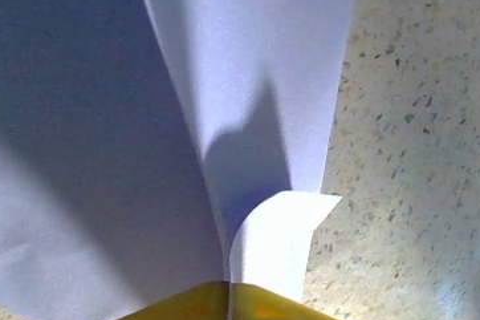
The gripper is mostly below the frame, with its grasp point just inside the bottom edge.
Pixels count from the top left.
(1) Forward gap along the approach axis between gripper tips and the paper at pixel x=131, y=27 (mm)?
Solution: 26 millimeters
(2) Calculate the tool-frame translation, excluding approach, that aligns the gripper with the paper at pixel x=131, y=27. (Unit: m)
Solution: Left 0.018 meters / up 0.045 meters
